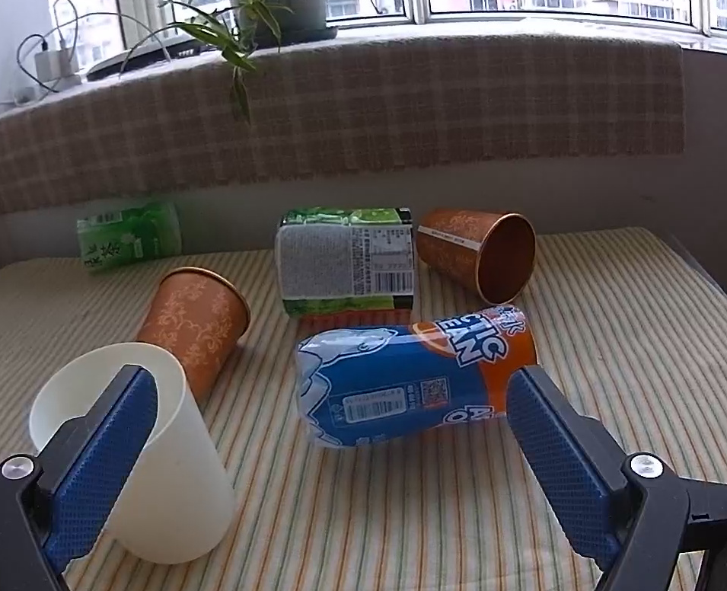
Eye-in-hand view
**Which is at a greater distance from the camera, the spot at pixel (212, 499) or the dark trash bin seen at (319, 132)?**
The camera can't see the dark trash bin from here.

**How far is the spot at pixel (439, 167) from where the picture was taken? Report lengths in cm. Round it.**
The distance from the camera to the spot at pixel (439, 167) is 47 cm.

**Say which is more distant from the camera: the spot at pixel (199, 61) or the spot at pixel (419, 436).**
Comparing the spot at pixel (199, 61) with the spot at pixel (419, 436), the object at greater depth is the spot at pixel (199, 61).

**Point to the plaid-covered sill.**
(341, 114)

